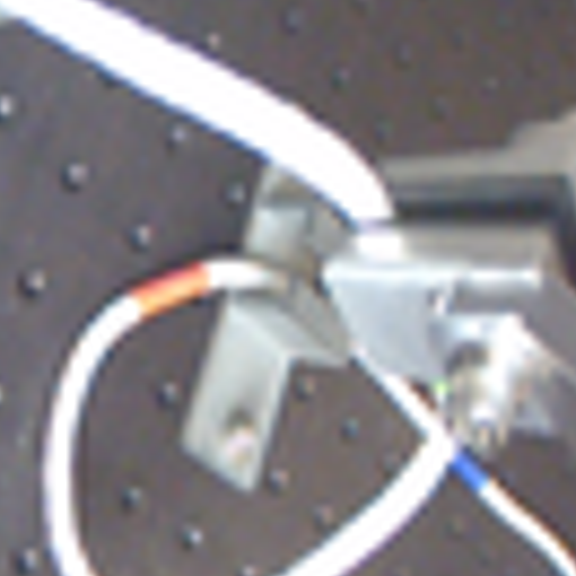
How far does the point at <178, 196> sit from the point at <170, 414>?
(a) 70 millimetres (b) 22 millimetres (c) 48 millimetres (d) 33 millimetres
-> c
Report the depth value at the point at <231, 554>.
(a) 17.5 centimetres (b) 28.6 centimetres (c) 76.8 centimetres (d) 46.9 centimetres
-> b
